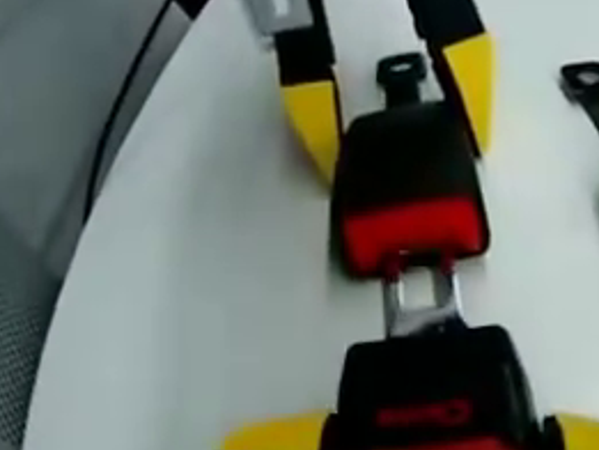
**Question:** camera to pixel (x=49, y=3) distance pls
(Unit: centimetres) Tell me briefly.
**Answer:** The distance from the camera to pixel (x=49, y=3) is 32.3 cm.

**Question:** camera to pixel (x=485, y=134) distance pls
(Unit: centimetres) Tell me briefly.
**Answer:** The distance from the camera to pixel (x=485, y=134) is 18.4 cm.

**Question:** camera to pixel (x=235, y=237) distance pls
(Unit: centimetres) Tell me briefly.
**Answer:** The distance from the camera to pixel (x=235, y=237) is 20.8 cm.

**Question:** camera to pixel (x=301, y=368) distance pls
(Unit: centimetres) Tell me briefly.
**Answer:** The distance from the camera to pixel (x=301, y=368) is 15.5 cm.

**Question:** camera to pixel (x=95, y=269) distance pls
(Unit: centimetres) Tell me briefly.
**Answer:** The distance from the camera to pixel (x=95, y=269) is 22.6 cm.

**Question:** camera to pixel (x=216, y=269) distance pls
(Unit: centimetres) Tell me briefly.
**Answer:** The distance from the camera to pixel (x=216, y=269) is 19.8 cm.

